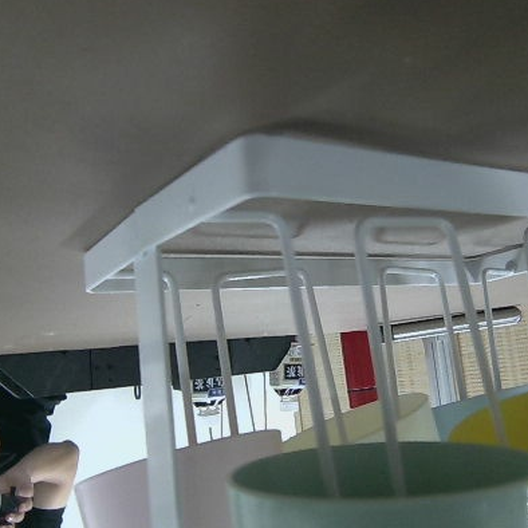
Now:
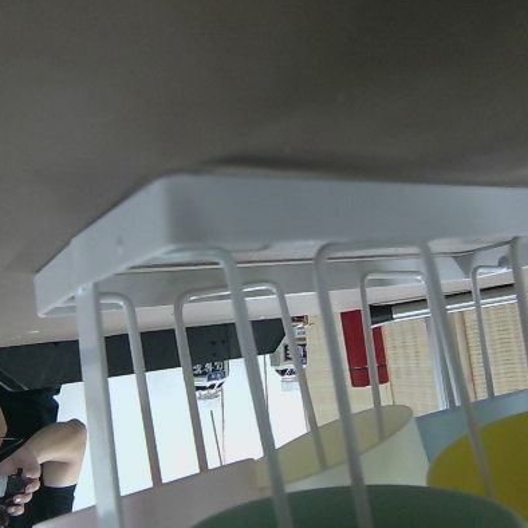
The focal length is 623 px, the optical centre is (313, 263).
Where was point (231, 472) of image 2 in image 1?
[261, 438]
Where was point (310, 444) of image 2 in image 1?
[334, 425]
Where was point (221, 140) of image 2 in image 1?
[300, 100]
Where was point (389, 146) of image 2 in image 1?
[435, 118]
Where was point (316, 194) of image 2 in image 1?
[367, 163]
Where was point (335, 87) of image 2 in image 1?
[407, 50]
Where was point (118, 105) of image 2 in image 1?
[233, 56]
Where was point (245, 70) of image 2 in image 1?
[342, 27]
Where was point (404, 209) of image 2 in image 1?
[439, 183]
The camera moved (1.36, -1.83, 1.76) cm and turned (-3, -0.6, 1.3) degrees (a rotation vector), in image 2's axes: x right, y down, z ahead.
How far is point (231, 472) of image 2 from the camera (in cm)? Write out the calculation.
Match in image 1: (261, 438)
Lens distortion: small
With the camera's turn undone = (261, 438) rotated by (3, 0.6, -1.3) degrees = (272, 404)
Disparity in y = 404 - 472 = -68 px
Pixels from centre = 404 - 263 = 141 px
Depth = (focal length * move down - pixels from centre * move ahead) / disparity = (623 * (-1.83) - 141 * 1.76) / (-68) = (-1140.09 - 248.16) / (-68) = -1388.25 / (-68) = 20.4 cm
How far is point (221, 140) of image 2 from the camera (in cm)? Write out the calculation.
Match in image 1: (300, 100)
Lens distortion: small
With the camera's turn undone = (300, 100) rotated by (3, 0.6, -1.3) degrees = (302, 65)
Disparity in x = 302 - 221 = 81 px
Pixels from centre = 302 - 313 = -11 px
Depth = (focal length * move right - pixels from centre * move ahead) / disparity = (623 * 1.36 - (-11) * 1.76) / 81 = (847.28 - (-19.36)) / 81 = 866.64 / 81 = 10.7 cm
